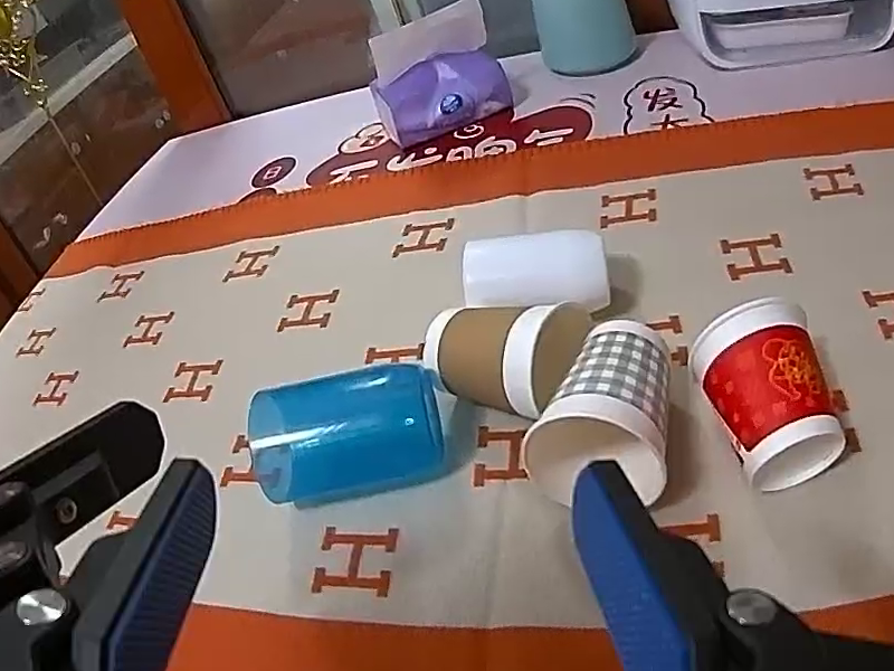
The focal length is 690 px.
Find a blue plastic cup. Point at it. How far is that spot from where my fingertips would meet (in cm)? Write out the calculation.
Where the fingertips would meet: pixel (399, 480), depth ≈ 12.9 cm
Blue plastic cup: pixel (353, 434), depth ≈ 36.7 cm
Ahead = object depth - fingertip depth = 36.7 - 12.9 = 23.8 cm
Right of the fingertips ≈ -2.3 cm
Down from the fingertips ≈ 4.1 cm
Total distance = sqrt(ahead^2 + right^2 + down^2) = sqrt(23.8^2 + (-2.3)^2 + 4.1^2) = 24.3 cm
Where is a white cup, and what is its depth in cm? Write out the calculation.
Position in the image: (534, 268)
Opposite edges: (462, 270), (607, 270)
Size in pixels = 607 - 462 = 145 px
Actual size ≈ 9.0 cm
Depth = focal length * actual size / size in pixels = 690 * 9.0 / 145 = 42.8 cm
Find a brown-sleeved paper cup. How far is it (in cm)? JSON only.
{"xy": [504, 356], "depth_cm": 35.0}
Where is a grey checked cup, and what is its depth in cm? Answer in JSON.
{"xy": [605, 412], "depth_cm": 29.1}
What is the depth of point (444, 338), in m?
0.390
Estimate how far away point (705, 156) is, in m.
0.530
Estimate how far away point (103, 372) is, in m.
0.577
